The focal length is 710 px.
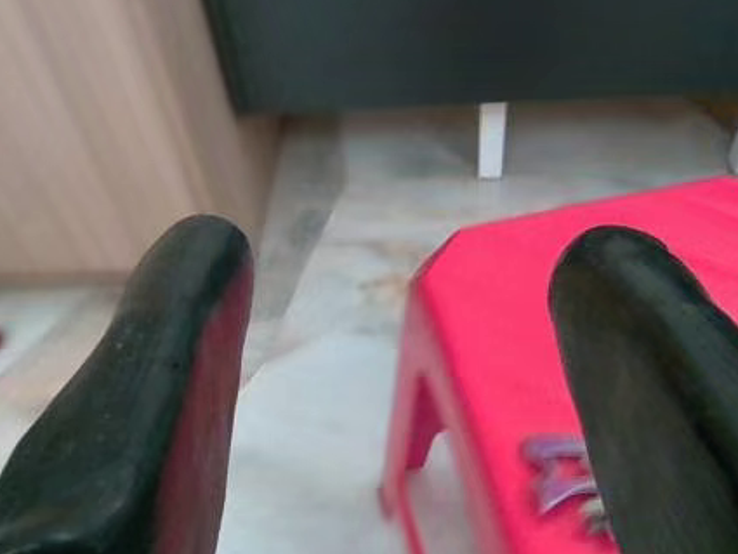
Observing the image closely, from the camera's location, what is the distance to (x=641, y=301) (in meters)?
0.082

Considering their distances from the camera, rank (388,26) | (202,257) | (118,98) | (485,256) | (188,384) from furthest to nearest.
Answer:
(388,26), (118,98), (485,256), (202,257), (188,384)

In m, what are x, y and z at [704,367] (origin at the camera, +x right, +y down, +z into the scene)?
(0.033, 0.009, 0.070)

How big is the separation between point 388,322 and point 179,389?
0.916 metres

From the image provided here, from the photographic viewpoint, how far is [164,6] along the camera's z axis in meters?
0.712

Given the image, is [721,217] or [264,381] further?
[264,381]

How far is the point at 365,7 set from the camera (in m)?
0.842

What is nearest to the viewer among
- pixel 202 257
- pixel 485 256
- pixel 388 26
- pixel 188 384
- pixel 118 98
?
pixel 188 384

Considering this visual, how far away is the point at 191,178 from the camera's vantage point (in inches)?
32.52

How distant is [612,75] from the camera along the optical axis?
35.58 inches

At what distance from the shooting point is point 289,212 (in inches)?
44.99

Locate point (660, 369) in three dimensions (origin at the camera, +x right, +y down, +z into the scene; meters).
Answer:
(0.031, 0.010, 0.074)

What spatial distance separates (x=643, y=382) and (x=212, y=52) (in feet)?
2.858

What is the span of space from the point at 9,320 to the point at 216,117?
0.458 m

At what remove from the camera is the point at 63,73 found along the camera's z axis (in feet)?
2.350

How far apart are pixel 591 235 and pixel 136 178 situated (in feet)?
2.618

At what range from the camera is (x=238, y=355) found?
99 millimetres

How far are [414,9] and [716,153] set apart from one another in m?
0.622

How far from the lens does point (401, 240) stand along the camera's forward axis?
1.081 meters

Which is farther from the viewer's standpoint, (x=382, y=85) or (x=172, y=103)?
(x=382, y=85)

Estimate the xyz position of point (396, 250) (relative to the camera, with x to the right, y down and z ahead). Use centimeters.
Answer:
(4.3, -4.0, 106.8)

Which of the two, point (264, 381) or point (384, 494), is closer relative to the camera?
point (384, 494)

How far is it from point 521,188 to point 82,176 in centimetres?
67.1
